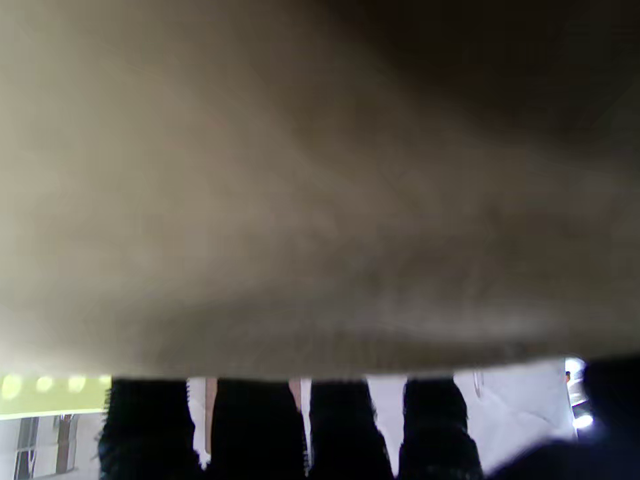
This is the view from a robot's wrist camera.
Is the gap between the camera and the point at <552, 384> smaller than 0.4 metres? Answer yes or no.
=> no
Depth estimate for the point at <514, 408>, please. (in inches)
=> The camera is 33.7 inches from the point at <514, 408>.
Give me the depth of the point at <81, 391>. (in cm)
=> Its depth is about 27.6 centimetres.
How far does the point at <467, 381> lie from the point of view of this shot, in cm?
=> About 80.0 centimetres.
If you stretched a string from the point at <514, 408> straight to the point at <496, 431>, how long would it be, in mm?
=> Just about 83 millimetres.
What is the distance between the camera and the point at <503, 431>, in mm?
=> I'd estimate 829 millimetres.
